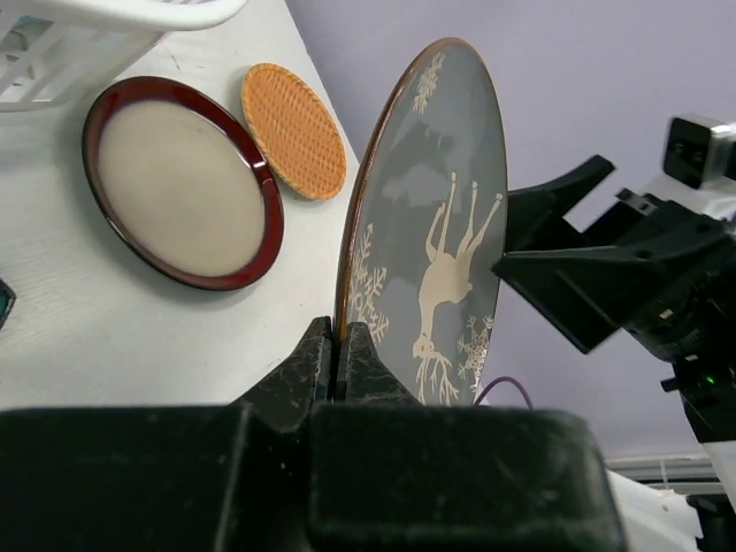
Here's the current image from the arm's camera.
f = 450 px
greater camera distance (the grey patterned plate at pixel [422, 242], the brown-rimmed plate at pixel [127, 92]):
brown-rimmed plate
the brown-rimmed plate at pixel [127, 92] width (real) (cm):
19.9
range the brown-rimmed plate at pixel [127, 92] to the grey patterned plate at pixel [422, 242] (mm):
312
